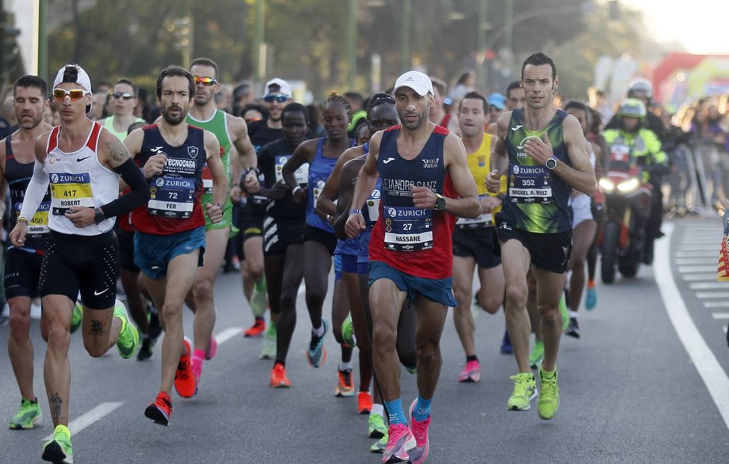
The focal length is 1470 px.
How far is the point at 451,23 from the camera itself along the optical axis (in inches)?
2680

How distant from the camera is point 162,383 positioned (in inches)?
316

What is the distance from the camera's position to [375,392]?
8240 mm

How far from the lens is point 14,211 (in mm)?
9086

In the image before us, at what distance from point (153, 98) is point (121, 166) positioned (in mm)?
25808

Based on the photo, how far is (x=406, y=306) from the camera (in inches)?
300

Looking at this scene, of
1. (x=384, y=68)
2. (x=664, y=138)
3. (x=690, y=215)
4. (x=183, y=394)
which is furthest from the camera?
(x=384, y=68)

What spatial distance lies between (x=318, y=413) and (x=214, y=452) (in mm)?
1319

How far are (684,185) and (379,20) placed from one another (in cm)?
3727

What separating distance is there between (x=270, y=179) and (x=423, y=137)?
11.7ft

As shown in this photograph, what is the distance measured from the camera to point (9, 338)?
818cm

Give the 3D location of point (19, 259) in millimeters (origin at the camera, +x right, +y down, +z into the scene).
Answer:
(-1939, 153, 8327)

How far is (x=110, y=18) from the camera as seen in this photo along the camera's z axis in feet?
166

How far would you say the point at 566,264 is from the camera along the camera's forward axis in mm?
8844

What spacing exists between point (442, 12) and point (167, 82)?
57155 mm

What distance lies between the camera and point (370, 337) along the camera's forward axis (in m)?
8.54

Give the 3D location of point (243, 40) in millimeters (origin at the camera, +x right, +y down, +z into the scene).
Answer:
(-4748, -7494, 57685)

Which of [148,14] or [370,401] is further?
[148,14]

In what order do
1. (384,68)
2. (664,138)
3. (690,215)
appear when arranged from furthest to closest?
(384,68)
(690,215)
(664,138)

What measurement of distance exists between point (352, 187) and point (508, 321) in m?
1.33

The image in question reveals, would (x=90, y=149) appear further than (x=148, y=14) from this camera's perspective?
No

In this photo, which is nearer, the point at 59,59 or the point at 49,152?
the point at 49,152

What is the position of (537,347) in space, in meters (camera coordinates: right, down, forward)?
(1.24, 0.83, 10.56)
